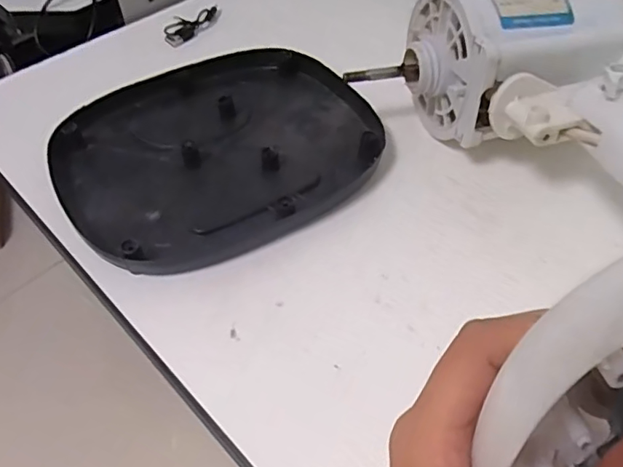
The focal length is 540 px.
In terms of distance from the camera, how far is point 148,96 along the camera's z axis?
43.6cm

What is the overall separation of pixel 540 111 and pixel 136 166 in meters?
0.271

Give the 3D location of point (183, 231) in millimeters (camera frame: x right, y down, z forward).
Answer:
(-82, -1, 347)

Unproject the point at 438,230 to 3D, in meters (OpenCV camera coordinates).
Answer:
(0.085, -0.002, 0.359)

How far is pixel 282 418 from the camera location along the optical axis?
27.6 cm

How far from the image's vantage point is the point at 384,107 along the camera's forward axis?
0.431 metres

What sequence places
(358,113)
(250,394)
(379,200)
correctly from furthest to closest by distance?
(358,113), (379,200), (250,394)

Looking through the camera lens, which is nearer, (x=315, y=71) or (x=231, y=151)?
(x=231, y=151)

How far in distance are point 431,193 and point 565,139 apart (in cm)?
9.3

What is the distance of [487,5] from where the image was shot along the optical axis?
0.337 metres

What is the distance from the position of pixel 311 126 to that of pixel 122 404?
1208 mm

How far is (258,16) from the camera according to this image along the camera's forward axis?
541 millimetres

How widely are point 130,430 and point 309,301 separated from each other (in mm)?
1275

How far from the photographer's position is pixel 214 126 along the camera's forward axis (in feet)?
1.369

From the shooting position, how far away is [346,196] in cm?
37.3

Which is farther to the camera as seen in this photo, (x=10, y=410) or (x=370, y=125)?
(x=10, y=410)

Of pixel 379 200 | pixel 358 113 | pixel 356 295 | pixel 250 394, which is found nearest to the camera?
pixel 250 394

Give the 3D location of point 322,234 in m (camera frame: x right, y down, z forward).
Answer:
(0.007, 0.001, 0.355)

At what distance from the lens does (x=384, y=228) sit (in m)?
0.361

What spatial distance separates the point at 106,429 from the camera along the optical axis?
1.368m

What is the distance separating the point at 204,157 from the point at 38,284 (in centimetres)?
100.1

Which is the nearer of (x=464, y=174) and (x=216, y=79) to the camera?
(x=464, y=174)

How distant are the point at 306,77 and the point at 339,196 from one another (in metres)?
0.134
